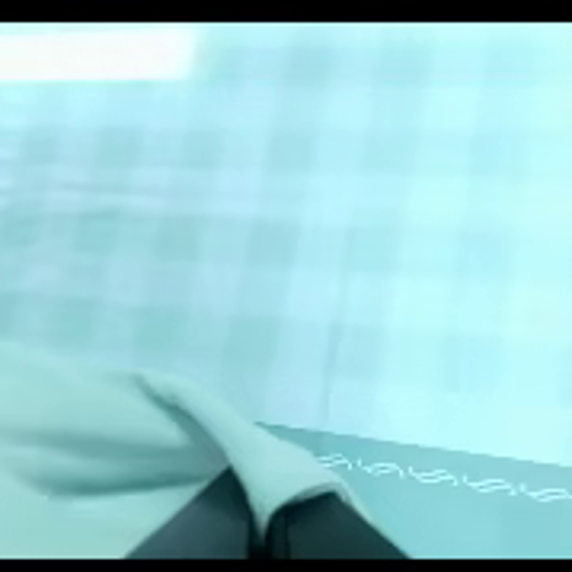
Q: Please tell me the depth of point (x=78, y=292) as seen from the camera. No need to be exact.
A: Around 606 mm
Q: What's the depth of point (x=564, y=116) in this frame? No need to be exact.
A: Around 545 mm
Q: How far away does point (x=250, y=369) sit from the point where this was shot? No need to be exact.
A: Around 548 mm
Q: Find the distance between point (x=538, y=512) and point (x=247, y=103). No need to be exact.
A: Around 385 mm
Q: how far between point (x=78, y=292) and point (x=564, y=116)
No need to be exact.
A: Around 398 mm
